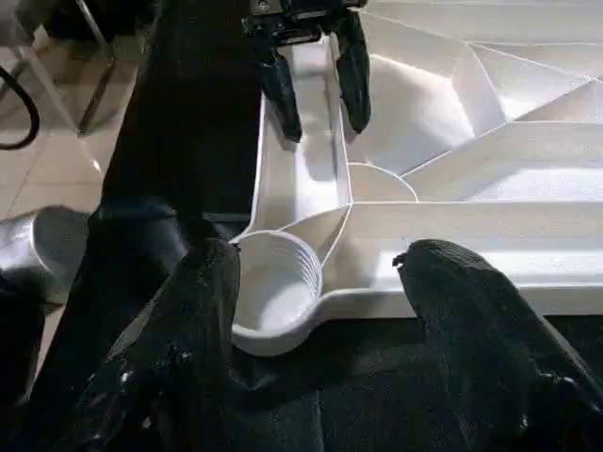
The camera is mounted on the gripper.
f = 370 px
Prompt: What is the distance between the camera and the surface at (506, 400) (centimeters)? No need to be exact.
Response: 6 centimeters.

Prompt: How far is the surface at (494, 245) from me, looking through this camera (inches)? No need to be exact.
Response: 9 inches.

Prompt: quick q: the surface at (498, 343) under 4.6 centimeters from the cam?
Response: No.

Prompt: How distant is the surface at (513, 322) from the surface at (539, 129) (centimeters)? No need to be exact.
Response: 24 centimeters.

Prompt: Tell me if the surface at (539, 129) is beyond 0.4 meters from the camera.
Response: No.

